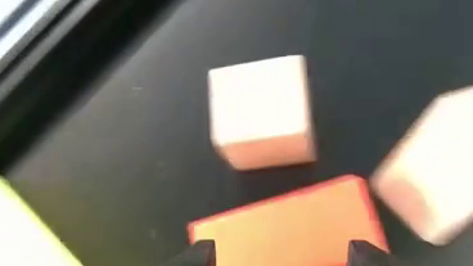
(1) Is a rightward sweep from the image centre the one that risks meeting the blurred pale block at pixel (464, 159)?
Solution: yes
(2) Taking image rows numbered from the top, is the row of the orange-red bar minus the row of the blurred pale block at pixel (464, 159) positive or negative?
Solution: positive
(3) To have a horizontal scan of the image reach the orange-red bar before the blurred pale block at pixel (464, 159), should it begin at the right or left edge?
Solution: left
